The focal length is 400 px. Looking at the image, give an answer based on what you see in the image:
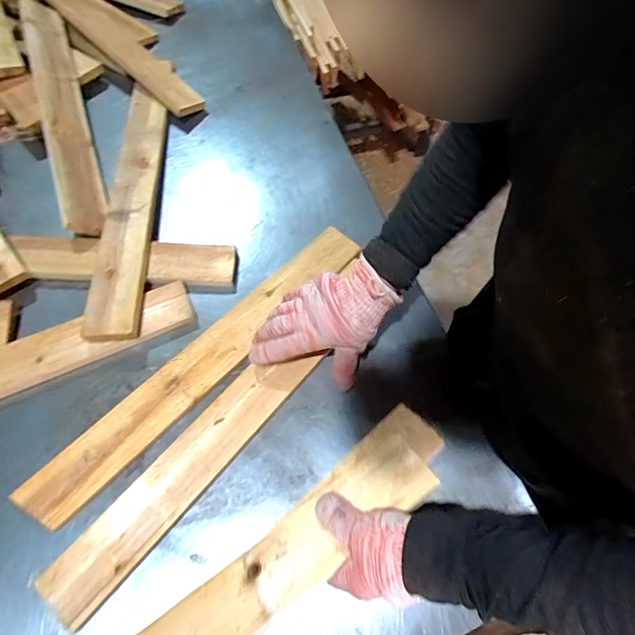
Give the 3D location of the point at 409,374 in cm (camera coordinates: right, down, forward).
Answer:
(11.5, 7.1, 49.7)

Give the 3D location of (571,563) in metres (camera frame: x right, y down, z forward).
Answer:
(0.170, 0.165, 0.268)

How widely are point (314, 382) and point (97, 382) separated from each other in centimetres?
25.8

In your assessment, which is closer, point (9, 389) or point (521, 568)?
point (521, 568)

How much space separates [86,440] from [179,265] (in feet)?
0.773

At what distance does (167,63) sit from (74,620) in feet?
2.730

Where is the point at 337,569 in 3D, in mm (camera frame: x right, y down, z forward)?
(17, 215, 339)

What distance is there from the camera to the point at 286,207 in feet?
1.982

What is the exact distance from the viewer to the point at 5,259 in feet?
1.666

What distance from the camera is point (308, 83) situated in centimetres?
76.2

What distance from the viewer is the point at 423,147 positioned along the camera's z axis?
1.699 m

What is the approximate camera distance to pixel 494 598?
0.883ft

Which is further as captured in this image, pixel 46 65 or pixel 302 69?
pixel 302 69

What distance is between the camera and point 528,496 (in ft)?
1.401

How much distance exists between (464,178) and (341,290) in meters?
0.162

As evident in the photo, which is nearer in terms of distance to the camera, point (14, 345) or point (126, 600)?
point (126, 600)

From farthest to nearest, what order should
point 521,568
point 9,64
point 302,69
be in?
point 302,69 → point 9,64 → point 521,568

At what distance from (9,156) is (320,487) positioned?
70.1 centimetres

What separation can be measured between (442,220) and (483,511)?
306 millimetres

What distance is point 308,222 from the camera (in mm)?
598

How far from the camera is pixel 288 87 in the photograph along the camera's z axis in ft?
2.469

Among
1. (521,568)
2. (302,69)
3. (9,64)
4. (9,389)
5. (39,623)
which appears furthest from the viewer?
(302,69)

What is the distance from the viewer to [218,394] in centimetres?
47.1
